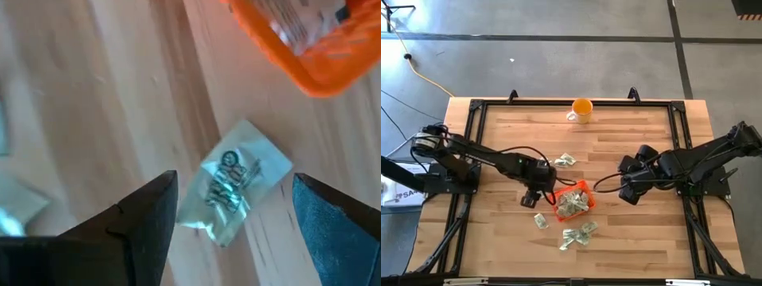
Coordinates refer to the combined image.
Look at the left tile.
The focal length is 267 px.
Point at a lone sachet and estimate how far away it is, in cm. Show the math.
Location: (230, 191)
Edges: (194, 228), (268, 139)
Apparent size = sqrt((268 - 194)^2 + (228 - 139)^2) = 116 px
Physical size ≈ 6.0 cm
Distance from the camera = focal length * physical size / apparent size = 267 * 6.0 / 116 = 13.8 cm
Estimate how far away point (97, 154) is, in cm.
13.7
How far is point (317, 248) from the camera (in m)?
0.091
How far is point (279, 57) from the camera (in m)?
0.081
